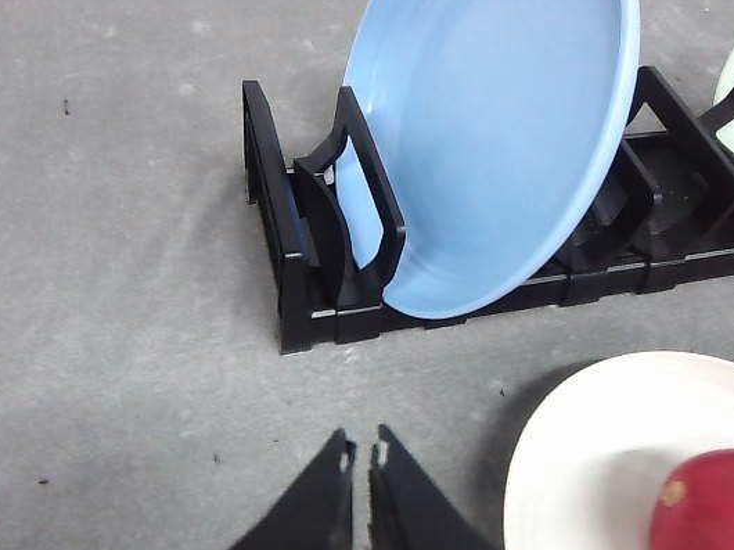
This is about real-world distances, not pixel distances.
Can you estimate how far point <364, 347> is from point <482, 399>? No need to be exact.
About 0.07 m

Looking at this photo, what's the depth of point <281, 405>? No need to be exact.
About 0.31 m

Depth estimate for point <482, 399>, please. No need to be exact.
About 0.33 m

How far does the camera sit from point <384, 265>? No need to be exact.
About 0.31 m

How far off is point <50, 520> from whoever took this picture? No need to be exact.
About 0.26 m

